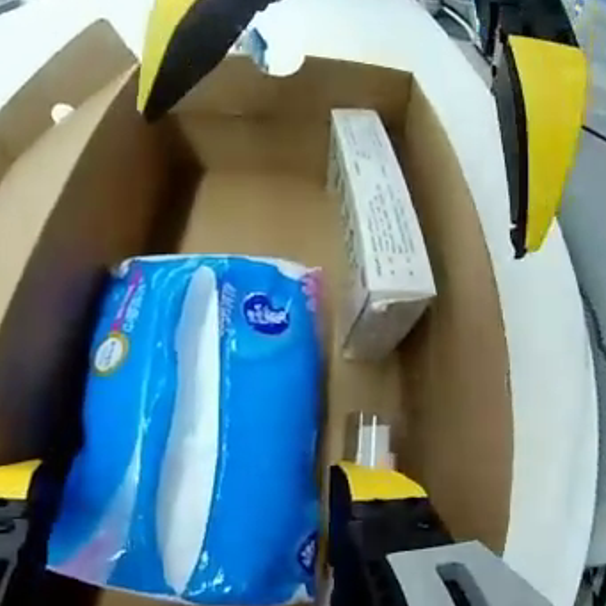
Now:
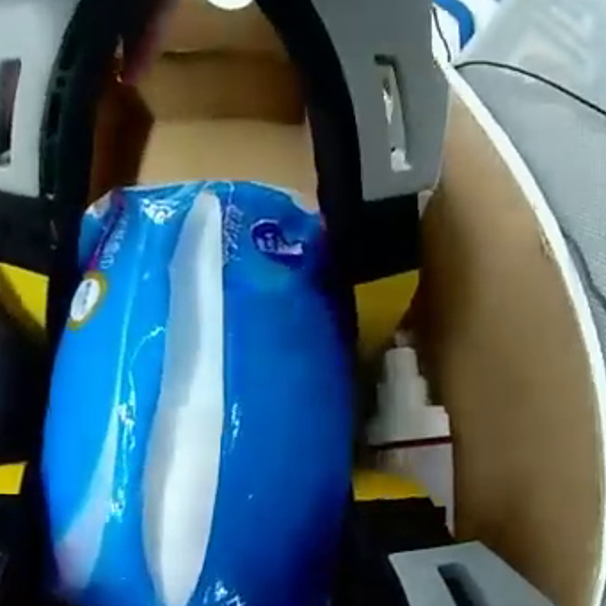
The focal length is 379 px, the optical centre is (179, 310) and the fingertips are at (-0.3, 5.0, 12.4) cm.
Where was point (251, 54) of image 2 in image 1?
[298, 117]
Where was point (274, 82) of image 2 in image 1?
[315, 141]
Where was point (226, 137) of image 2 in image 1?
[269, 193]
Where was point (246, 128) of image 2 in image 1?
[284, 183]
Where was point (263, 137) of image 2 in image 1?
[297, 191]
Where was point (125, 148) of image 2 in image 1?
[176, 200]
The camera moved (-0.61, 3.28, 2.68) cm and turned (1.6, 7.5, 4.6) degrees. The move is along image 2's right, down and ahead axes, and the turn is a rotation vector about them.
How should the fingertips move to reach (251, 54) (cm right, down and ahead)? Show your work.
Same point in image 1: (298, 117)
Lens distortion: too large to triangulate
Depth ≈ 17.1 cm
Right of the camera ≈ 4.0 cm
Down from the camera ≈ -14.1 cm
From the fingertips = (right, down, depth) - fingertips = (4.0, -14.1, 17.1) - (-0.3, 5.0, 12.4) = (4.3, -19.1, 4.7) cm
Is that point where the fingertips would close? no
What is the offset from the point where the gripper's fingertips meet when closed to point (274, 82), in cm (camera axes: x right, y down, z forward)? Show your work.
Same point in image 1: (315, 141)
Lens distortion: too large to triangulate
Depth ≈ 18.6 cm
Right of the camera ≈ 5.5 cm
Down from the camera ≈ -13.2 cm
From the fingertips = (right, down, depth) - fingertips = (5.5, -13.2, 18.6) - (-0.3, 5.0, 12.4) = (5.8, -18.2, 6.2) cm
Is that point where the fingertips would close? no
